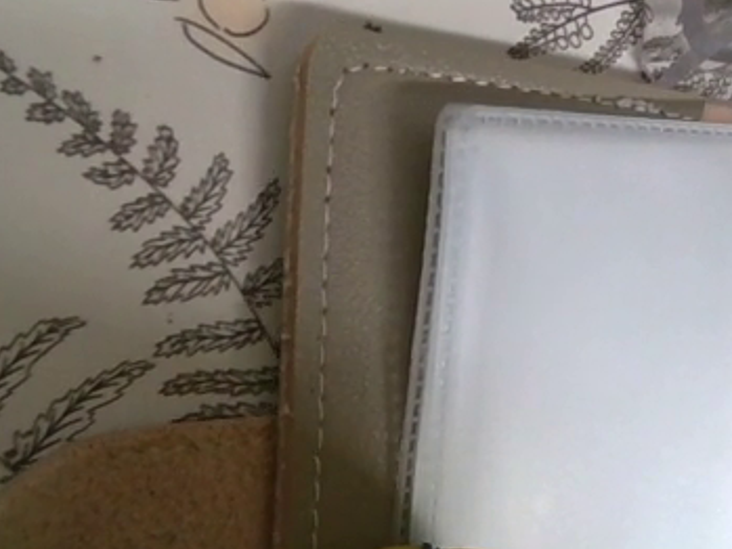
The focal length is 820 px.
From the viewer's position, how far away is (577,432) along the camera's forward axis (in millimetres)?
97

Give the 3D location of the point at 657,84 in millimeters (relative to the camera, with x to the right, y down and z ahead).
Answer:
(40, -26, 111)

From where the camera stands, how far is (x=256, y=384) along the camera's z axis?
8.9cm

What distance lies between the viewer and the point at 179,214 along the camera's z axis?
8.5cm

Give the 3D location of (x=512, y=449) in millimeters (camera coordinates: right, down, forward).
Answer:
(17, 20, 94)

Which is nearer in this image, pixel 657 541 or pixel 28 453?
pixel 28 453

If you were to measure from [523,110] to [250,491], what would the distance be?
52 millimetres

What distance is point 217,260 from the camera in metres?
0.09

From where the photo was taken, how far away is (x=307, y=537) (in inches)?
3.50

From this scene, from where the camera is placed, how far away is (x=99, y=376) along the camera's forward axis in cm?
8.2

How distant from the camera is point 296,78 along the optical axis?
0.292ft

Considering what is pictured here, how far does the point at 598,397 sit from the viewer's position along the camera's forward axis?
0.10 meters

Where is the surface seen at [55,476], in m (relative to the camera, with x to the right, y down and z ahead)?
(-0.030, 0.020, 0.080)

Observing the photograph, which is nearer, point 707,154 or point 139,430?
point 139,430

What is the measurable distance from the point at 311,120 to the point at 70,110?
0.078 feet

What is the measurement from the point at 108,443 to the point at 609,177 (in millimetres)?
64

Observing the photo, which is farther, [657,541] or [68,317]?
[657,541]

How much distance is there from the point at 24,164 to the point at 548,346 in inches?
2.33

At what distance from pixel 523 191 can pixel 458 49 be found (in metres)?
0.02

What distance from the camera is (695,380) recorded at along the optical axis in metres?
0.10
